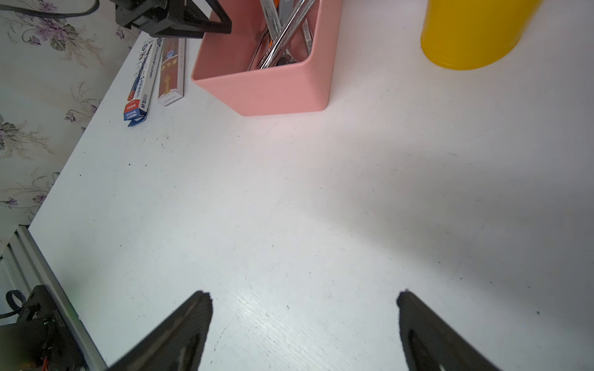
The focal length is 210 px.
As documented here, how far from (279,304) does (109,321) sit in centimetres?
27.7

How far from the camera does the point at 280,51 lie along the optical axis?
27.1 centimetres

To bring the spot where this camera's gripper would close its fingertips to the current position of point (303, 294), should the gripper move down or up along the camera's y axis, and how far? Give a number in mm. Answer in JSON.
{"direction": "down", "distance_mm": 59}

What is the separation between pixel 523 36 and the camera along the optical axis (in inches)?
8.36

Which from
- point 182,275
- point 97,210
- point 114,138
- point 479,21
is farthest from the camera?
point 114,138

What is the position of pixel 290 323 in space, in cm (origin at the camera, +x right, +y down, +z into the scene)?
(-0.7, 13.6, 21.9)

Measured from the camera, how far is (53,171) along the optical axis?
49.4cm

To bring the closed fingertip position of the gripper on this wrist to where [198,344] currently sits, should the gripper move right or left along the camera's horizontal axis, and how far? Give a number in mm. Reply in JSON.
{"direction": "left", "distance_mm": 41}

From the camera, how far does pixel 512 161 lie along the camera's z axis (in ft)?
0.616

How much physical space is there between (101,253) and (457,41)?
565 millimetres

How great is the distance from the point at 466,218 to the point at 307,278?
0.525 ft

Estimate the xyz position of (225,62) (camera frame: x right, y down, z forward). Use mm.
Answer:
(-103, -165, 302)

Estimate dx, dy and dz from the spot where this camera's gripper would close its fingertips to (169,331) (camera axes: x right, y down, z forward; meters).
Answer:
(-0.045, -0.003, -0.022)

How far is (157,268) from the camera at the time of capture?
11.88 inches

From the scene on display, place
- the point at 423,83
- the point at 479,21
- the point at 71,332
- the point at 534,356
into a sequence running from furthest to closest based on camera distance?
the point at 71,332, the point at 423,83, the point at 479,21, the point at 534,356

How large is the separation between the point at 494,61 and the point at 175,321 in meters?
0.328

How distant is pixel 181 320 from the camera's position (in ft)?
0.255

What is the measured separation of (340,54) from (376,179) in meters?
0.174

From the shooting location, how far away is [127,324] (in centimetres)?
29.4

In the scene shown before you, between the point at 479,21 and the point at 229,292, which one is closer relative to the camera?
the point at 479,21

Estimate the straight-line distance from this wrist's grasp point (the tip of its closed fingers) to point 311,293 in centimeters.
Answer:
13.6

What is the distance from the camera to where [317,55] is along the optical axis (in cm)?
21.6

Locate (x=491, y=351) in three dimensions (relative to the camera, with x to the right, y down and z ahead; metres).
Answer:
(0.152, 0.121, 0.162)

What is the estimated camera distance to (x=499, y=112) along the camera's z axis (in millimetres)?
202

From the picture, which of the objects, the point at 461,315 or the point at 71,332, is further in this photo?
the point at 71,332

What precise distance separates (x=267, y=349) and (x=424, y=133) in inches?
10.65

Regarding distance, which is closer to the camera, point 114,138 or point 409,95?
point 409,95
